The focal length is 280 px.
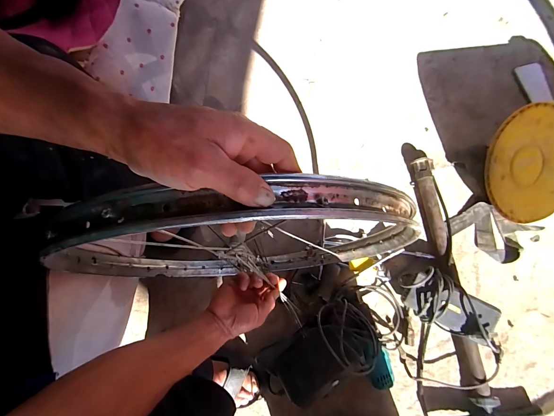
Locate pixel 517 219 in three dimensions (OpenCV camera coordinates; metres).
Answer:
(0.555, 0.027, 0.655)

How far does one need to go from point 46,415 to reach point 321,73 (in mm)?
904

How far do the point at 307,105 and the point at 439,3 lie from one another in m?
0.565

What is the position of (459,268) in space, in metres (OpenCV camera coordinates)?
(0.461, 0.152, 0.717)

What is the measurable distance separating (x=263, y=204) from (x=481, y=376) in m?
0.724

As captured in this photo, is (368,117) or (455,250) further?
(368,117)

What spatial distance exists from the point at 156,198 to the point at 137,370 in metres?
0.221

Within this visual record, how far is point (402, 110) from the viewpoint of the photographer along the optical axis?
814mm

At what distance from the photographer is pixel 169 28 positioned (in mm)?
498

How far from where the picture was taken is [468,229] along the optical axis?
74.1cm

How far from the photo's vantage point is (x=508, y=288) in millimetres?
704

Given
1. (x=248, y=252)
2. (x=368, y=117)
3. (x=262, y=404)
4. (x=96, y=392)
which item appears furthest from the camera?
(x=368, y=117)

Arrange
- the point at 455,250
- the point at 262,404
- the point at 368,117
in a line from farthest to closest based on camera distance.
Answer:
the point at 368,117 → the point at 455,250 → the point at 262,404

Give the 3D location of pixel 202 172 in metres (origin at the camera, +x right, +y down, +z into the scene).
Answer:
(-0.049, -0.023, 0.186)

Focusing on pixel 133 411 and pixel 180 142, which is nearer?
pixel 180 142

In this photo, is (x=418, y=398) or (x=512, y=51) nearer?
(x=418, y=398)

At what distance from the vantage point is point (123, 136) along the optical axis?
187 millimetres

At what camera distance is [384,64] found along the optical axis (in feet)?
2.769

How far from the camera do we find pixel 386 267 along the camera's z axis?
28.12 inches

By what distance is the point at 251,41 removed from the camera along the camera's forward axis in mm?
877

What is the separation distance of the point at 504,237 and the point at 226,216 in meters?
0.828

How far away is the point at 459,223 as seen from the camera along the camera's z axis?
2.430 ft

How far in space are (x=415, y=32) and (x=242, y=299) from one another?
37.06 inches
